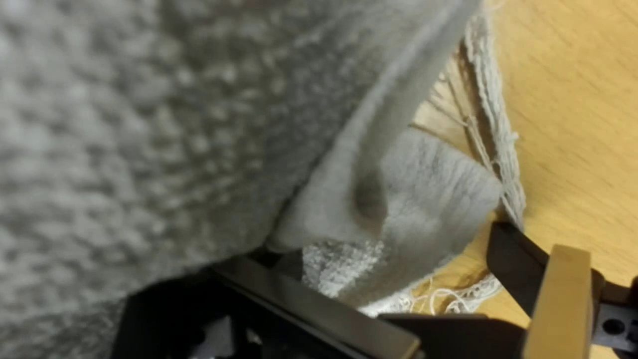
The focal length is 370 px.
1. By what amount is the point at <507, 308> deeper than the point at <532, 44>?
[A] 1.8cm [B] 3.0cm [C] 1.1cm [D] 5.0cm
D
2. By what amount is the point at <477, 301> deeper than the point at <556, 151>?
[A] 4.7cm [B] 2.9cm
B
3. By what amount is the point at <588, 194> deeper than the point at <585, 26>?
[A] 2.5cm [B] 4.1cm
A
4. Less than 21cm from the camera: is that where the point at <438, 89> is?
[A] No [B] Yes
B
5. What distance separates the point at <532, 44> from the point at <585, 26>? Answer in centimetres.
1.9cm
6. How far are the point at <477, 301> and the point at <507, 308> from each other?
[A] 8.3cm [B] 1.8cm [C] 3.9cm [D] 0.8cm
B
